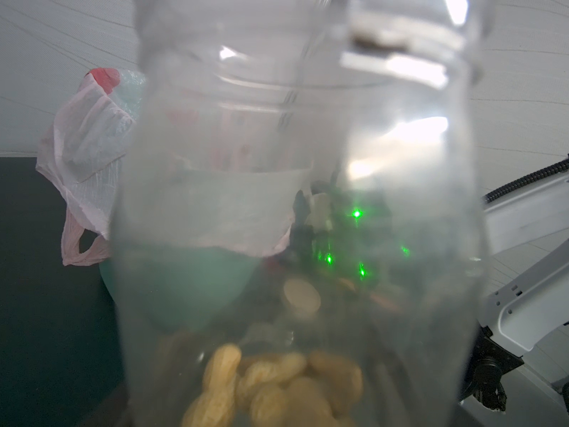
Estimate the camera's range to the surface at x=49, y=404. 22.9 cm.
the surface at x=531, y=281 further than 10 cm from cam
Yes or no? Yes.
How far is the surface at x=559, y=365 from me, looking through this camera? 57.8 cm.
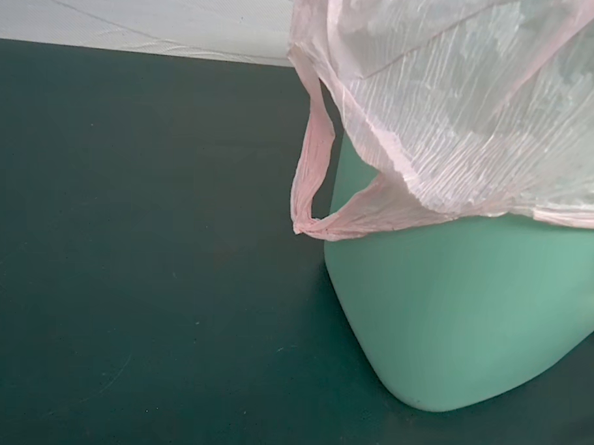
Estimate the camera's range to the surface at x=504, y=194. 15.1 cm.
the surface at x=386, y=117 further than 35 cm from cam
Yes or no? No.
How far is the surface at x=340, y=273 from me, looking through this camera? 33.3 cm.
